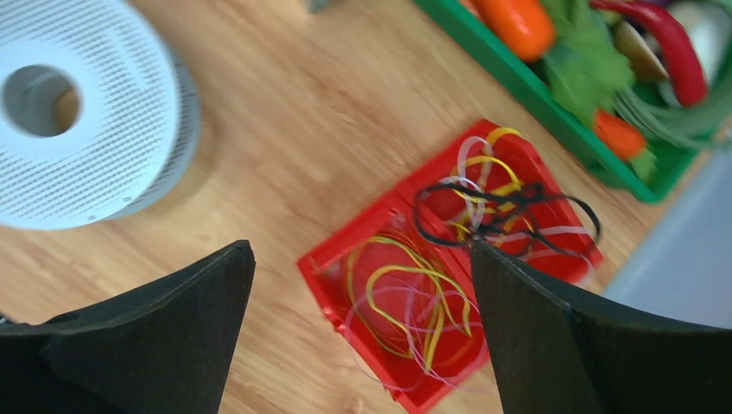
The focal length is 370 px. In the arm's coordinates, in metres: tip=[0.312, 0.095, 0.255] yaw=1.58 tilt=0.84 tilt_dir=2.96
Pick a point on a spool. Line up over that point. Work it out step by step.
Spool: pixel (85, 172)
Where the gripper would land: (312, 210)
Gap right in the image ~ -0.182 m
Gap up in the image ~ 0.039 m
Image right, in the arm's axes = (cos(yaw), sin(yaw)) = (cos(1.58), sin(1.58)) = (-0.009, 1.000)
Image up, in the arm's axes = (-sin(yaw), cos(yaw)) = (-1.000, -0.009)
Move = gap right * image right + gap up * image up = -0.182 * (-0.009, 1.000) + 0.039 * (-1.000, -0.009) = (-0.037, -0.182) m
Target = tip + move = (0.312, 0.095) + (-0.037, -0.182) = (0.275, -0.087) m
Distance to move = sqrt((-0.037)**2 + (-0.182)**2) = 0.186 m
Lined up to begin with (within 0.02 m)? 0.186 >= 0.02, so no
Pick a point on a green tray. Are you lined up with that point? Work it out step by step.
Green tray: pixel (614, 177)
Where the gripper would land: (312, 210)
Gap right in the image ~ 0.325 m
Gap up in the image ~ 0.031 m
Image right, in the arm's axes = (cos(yaw), sin(yaw)) = (cos(1.58), sin(1.58)) = (-0.009, 1.000)
Image up, in the arm's axes = (-sin(yaw), cos(yaw)) = (-1.000, -0.009)
Move = gap right * image right + gap up * image up = 0.325 * (-0.009, 1.000) + 0.031 * (-1.000, -0.009) = (-0.034, 0.325) m
Target = tip + move = (0.312, 0.095) + (-0.034, 0.325) = (0.278, 0.420) m
Distance to move = sqrt((-0.034)**2 + 0.325**2) = 0.327 m
Lined up (within 0.02 m)? 0.327 >= 0.02, so no
